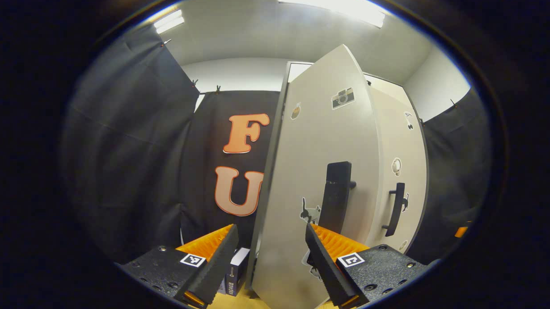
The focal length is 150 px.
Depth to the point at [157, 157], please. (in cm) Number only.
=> 59.5
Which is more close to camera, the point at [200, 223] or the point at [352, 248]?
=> point at [352, 248]
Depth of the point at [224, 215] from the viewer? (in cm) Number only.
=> 77.1
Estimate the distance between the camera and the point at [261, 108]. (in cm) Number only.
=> 95.4
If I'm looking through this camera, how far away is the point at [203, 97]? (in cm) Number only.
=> 103.8
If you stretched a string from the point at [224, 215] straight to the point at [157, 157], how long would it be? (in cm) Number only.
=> 56.1
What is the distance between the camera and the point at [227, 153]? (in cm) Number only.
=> 86.4
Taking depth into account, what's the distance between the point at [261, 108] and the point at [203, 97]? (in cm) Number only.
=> 57.1
